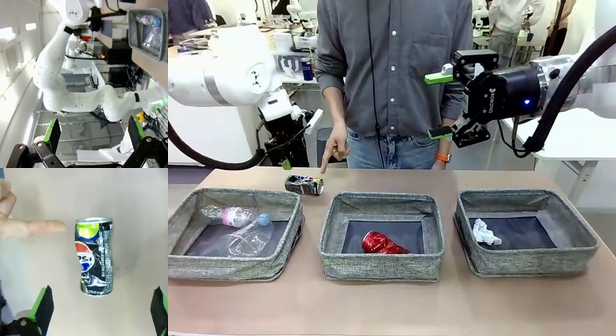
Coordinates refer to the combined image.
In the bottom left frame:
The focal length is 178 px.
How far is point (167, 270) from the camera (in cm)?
28.8
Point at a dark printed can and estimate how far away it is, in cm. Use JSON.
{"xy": [94, 256], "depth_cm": 25.3}
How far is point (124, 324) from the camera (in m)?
0.335
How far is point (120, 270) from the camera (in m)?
0.300
